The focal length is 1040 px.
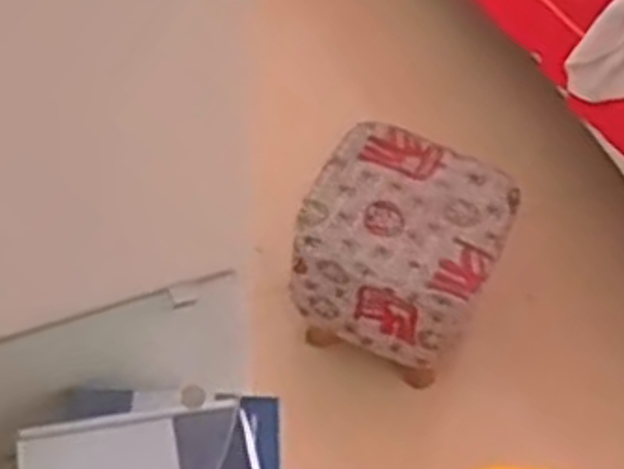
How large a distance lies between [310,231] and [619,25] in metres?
0.522

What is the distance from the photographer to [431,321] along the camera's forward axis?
57.13 inches

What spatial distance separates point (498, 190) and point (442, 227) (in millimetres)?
98

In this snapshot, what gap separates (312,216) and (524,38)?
589 millimetres

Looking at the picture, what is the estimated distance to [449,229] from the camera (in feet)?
4.859

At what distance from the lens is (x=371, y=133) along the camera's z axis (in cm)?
153.4

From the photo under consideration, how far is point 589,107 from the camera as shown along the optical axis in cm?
167.0

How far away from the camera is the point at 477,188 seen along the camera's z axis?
150.5cm

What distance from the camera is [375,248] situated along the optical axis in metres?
1.426

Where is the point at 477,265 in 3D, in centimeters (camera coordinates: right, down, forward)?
(22.1, 4.0, 141.8)

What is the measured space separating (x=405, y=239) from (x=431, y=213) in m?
0.077

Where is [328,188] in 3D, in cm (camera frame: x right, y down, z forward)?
(2.3, -6.4, 146.0)

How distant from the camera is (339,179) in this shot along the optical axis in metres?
1.468

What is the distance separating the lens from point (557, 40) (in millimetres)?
1719

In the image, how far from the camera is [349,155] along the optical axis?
1.479 m

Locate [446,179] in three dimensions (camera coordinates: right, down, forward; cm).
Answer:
(19.3, -8.0, 152.0)

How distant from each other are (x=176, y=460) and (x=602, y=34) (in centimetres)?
97.5
